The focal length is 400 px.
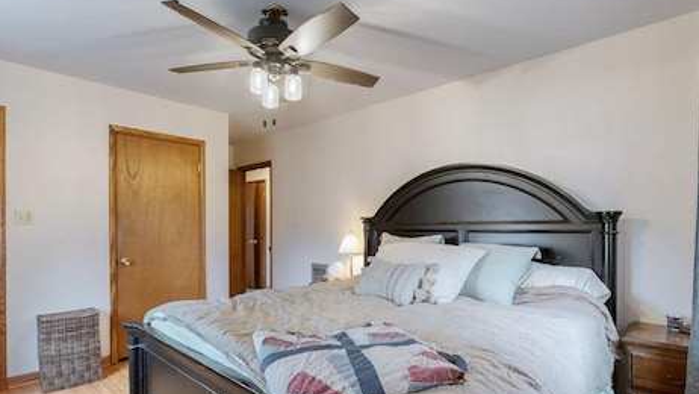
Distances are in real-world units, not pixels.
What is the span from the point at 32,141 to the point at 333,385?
3347mm

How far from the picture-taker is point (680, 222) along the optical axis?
7.89ft

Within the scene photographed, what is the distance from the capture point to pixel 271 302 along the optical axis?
2.21 meters

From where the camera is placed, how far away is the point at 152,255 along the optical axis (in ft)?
12.2

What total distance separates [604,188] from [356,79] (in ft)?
5.74

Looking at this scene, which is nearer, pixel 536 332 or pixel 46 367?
pixel 536 332

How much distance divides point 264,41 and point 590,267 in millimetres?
2326

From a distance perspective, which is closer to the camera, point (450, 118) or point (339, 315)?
point (339, 315)

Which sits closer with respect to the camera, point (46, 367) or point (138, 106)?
point (46, 367)

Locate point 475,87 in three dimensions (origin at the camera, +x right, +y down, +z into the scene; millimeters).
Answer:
(1003, -865, 3337)

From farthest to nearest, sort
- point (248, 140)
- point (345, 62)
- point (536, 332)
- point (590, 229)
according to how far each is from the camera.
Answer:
point (248, 140), point (345, 62), point (590, 229), point (536, 332)

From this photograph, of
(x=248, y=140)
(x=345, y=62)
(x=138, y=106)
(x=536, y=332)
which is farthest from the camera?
(x=248, y=140)

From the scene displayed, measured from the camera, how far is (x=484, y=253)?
8.53 ft

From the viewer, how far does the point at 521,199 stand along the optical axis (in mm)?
2838

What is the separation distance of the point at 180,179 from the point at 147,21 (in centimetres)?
184

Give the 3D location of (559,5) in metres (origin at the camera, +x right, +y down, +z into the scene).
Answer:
(1.14, -1.04, 2.33)

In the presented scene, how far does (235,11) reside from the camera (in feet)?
7.56

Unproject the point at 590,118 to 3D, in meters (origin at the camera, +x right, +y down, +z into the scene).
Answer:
(1.59, -0.50, 2.76)

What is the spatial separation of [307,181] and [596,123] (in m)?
2.87

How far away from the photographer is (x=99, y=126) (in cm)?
348

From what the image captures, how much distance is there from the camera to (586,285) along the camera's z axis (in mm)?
2386

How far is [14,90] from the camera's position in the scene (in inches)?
121

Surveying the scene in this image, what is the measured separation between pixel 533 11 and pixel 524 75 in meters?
0.74
